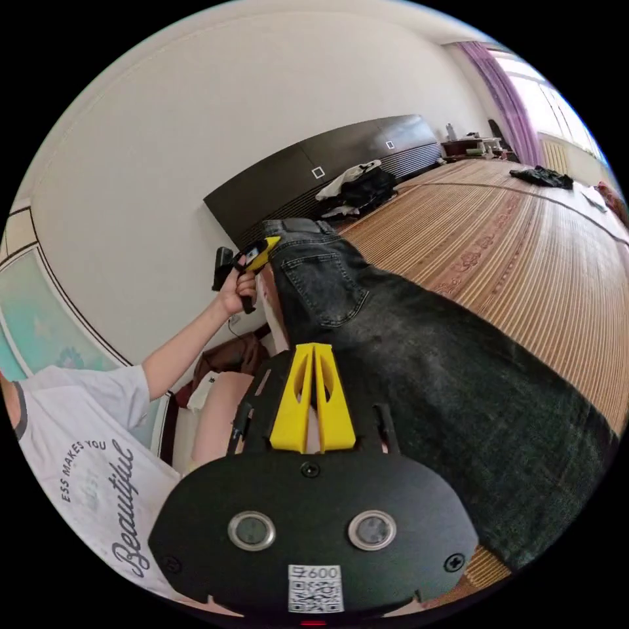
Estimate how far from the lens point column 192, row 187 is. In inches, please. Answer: ~44.9 inches
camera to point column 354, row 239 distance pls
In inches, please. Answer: ~36.4 inches
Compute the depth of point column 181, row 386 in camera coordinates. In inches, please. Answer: ~76.0 inches
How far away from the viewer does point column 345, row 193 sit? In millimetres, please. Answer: ~1037 millimetres
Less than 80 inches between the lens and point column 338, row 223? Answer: Yes
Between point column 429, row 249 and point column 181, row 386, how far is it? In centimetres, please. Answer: ~276.8 centimetres
